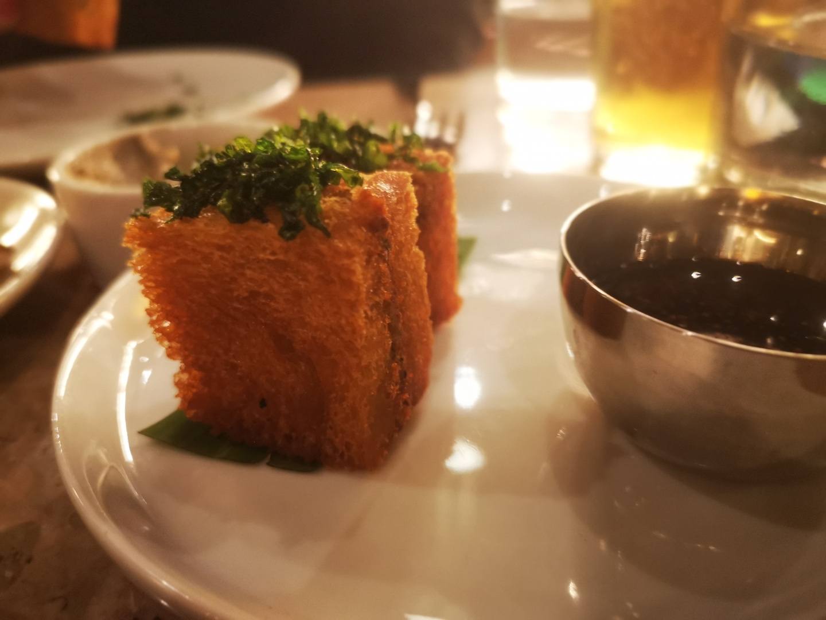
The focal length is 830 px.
- the metal fork z distance from camera: 31.7 centimeters
- line length the metal fork seen at column 439, row 127 to the crispy fried croquette seen at column 297, row 320: 16.9 centimeters
- further back: the small white bowl seen at column 120, row 180 or the surface at column 532, row 101: the surface at column 532, row 101
